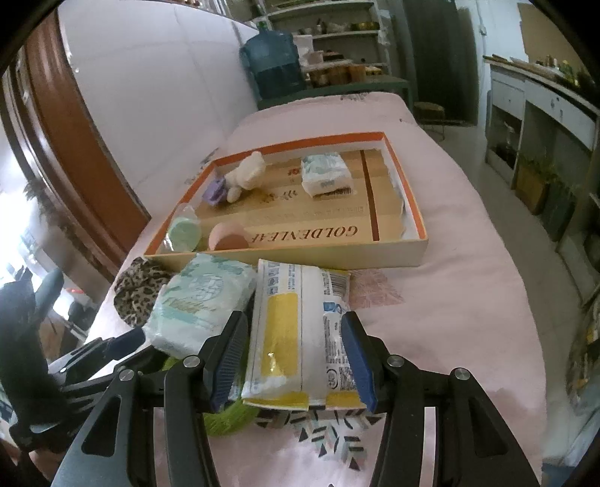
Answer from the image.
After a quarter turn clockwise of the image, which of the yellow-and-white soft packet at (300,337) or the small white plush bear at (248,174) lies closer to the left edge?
the yellow-and-white soft packet

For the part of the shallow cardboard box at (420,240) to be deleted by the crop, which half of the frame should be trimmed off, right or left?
right

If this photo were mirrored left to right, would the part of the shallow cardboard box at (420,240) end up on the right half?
no

